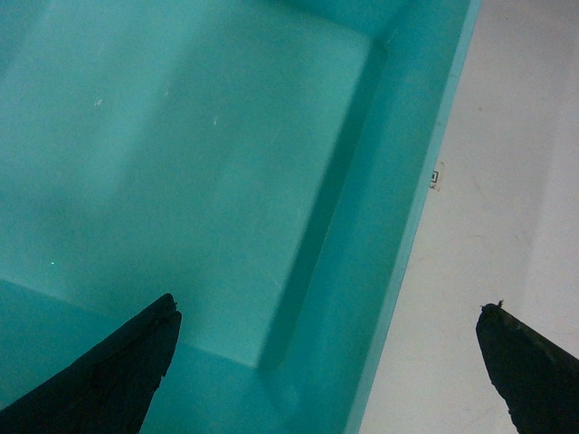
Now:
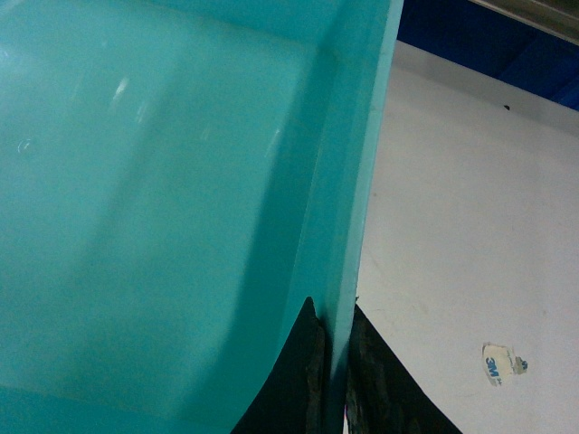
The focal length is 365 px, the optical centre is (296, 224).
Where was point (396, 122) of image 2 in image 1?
[485, 18]
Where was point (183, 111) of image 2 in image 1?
out of view
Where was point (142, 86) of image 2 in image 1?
out of view
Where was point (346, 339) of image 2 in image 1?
on the gripper
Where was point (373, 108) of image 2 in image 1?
moved
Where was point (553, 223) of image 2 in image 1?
out of view
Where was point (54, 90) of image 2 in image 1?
out of view
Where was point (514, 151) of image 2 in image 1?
out of view
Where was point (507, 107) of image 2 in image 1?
out of view
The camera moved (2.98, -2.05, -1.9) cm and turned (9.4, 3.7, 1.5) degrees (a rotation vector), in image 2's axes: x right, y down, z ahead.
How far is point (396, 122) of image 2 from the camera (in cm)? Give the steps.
Same point in image 1: (485, 18)
Lens distortion: small
With the camera's turn undone = (485, 18) rotated by (-9.4, -3.7, -1.5) degrees = (440, 91)
Parallax in x = 440 − 396 = 44 px
Pixels from centre = 440 − 296 = 144 px
Depth = (focal length × move right − pixels from centre × move ahead) / parallax = (365 × 2.98 − 144 × (-1.9)) / 44 = (1087.7 − (-273.6)) / 44 = 1361.3 / 44 = 30.9 cm
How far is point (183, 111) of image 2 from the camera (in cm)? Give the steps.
Same point in image 1: out of view, so can't triangulate
Estimated depth ≈ 20.3 cm
